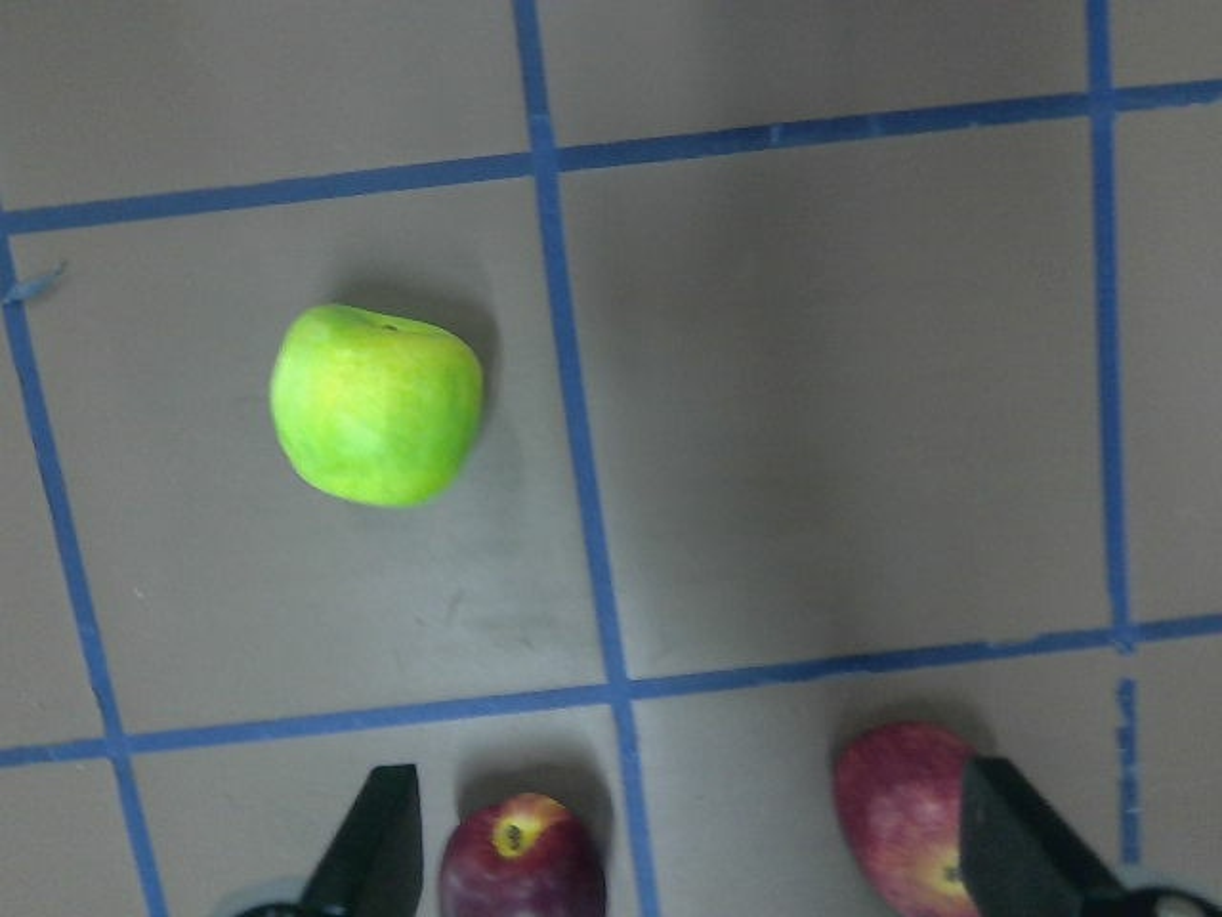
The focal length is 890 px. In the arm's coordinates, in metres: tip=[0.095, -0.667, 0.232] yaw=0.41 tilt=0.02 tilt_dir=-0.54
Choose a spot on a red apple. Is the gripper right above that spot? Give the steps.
Red apple: pixel (520, 858)
Spot straight below the gripper: (641, 519)
Offset right in the picture ≈ -0.056 m
Offset up in the picture ≈ -0.136 m
Picture right, in the arm's axes = (cos(yaw), sin(yaw)) = (cos(0.41), sin(0.41)) = (0.917, 0.399)
Picture up, in the arm's axes = (-sin(yaw), cos(yaw)) = (-0.399, 0.917)
Move = offset right · picture right + offset up · picture up = -0.056 · (0.917, 0.399) + (-0.136) · (-0.399, 0.917) = (0.003, -0.147) m
New position = tip + move = (0.095, -0.667) + (0.003, -0.147) = (0.098, -0.814) m
Length of the move = √(0.003² + (-0.147)²) = 0.147 m
Lined up (within 0.02 m)? 0.147 ≥ 0.02, so no
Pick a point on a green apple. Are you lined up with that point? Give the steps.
Green apple: pixel (375, 392)
Spot straight below the gripper: (641, 519)
Offset right in the picture ≈ -0.099 m
Offset up in the picture ≈ 0.064 m
Picture right, in the arm's axes = (cos(yaw), sin(yaw)) = (cos(0.41), sin(0.41)) = (0.917, 0.399)
Picture up, in the arm's axes = (-sin(yaw), cos(yaw)) = (-0.399, 0.917)
Move = offset right · picture right + offset up · picture up = -0.099 · (0.917, 0.399) + 0.064 · (-0.399, 0.917) = (-0.116, 0.019) m
New position = tip + move = (0.095, -0.667) + (-0.116, 0.019) = (-0.021, -0.648) m
Length of the move = √((-0.116)² + 0.019²) = 0.118 m
Lined up (within 0.02 m)? 0.118 ≥ 0.02, so no
